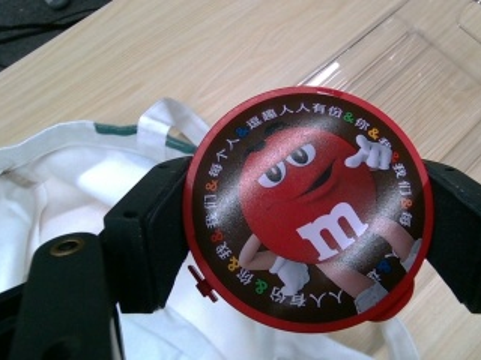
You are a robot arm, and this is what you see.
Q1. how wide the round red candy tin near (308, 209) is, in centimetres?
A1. Roughly 6.5 centimetres.

